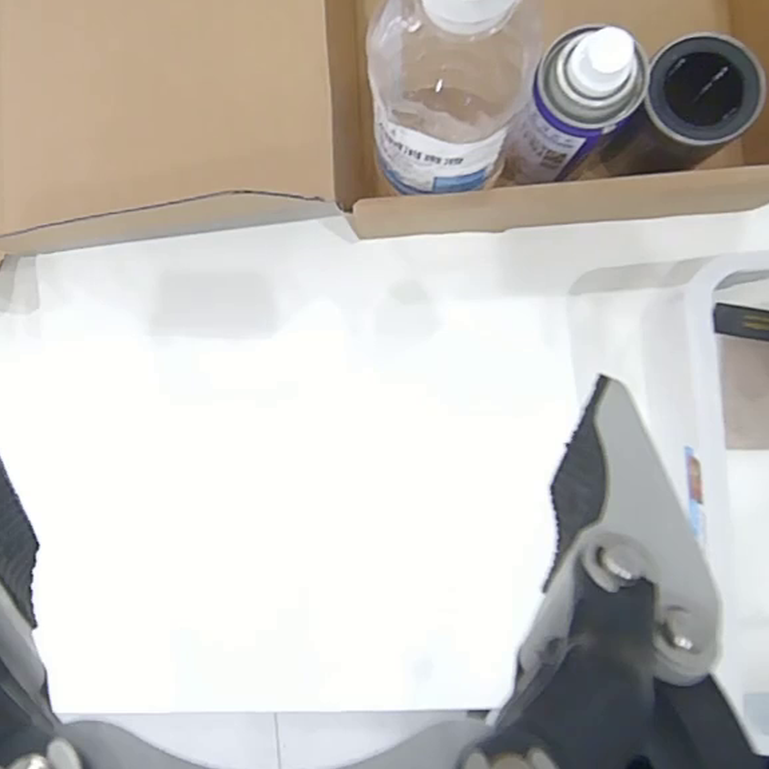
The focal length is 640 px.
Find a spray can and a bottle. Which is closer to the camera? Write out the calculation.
Spray can: at (587, 88), depth ~ 24.8 cm
Bottle: at (451, 44), depth ~ 21.1 cm
Depths: 21.1 < 24.8
Closer to the camera: bottle
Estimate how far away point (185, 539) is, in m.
0.387
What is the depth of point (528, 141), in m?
0.297
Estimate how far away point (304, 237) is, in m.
0.375
